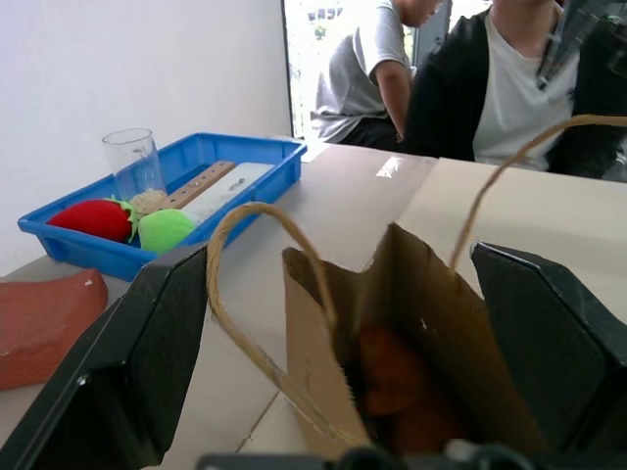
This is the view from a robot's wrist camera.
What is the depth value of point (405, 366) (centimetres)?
Looks like 25.3 cm.
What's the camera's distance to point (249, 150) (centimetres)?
Roughly 69.1 cm.
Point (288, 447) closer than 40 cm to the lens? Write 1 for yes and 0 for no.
1
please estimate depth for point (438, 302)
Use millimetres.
Approximately 227 mm.
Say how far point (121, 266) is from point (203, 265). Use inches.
Just about 15.4 in.
